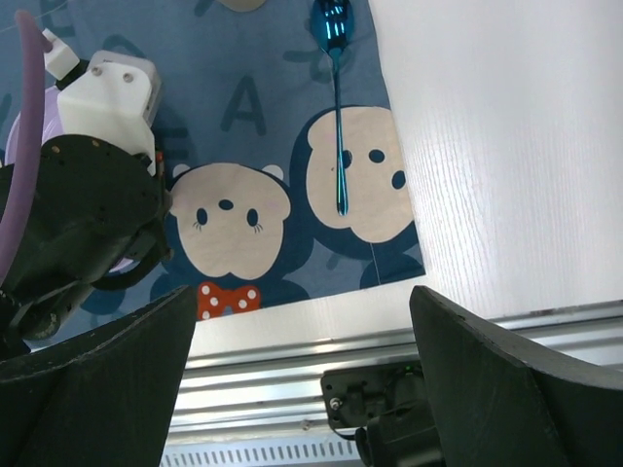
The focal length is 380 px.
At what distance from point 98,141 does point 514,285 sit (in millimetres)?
388

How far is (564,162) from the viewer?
36.2 centimetres

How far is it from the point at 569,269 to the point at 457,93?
0.210m

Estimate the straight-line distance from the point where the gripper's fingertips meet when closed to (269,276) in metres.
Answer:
0.280

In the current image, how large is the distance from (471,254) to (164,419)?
349mm

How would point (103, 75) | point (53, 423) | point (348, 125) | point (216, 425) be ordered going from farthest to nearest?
point (216, 425) > point (348, 125) > point (103, 75) > point (53, 423)

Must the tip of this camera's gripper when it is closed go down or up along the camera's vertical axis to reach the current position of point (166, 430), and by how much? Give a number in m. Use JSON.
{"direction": "down", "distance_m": 0.040}

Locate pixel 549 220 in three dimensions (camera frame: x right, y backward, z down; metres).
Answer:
(0.236, -0.374, -0.016)

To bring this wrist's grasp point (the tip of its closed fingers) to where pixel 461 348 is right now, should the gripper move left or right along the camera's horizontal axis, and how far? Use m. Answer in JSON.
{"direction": "right", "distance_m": 0.043}

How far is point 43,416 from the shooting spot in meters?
0.062

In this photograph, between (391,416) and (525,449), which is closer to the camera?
(525,449)

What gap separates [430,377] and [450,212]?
28.8 cm

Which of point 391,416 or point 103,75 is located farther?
point 391,416

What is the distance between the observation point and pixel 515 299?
15.50 inches

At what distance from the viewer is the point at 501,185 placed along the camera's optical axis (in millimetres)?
373

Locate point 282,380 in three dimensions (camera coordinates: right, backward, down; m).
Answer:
(-0.034, -0.449, 0.170)

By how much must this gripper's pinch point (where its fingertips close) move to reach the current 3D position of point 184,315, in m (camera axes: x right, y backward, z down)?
(-0.040, 0.017, 0.007)

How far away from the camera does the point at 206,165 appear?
1.337 ft

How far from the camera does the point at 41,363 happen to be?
0.073m

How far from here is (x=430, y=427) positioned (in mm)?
294

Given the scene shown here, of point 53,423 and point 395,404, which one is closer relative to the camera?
point 53,423

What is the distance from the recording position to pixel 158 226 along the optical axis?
29.1cm

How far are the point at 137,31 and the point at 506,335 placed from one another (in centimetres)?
44.2

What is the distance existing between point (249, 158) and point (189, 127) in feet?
0.239

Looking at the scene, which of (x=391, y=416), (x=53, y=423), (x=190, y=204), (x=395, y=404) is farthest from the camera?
(x=190, y=204)

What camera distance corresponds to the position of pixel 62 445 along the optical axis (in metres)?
0.068

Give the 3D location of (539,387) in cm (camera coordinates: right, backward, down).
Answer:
(4.0, -6.6, 2.7)
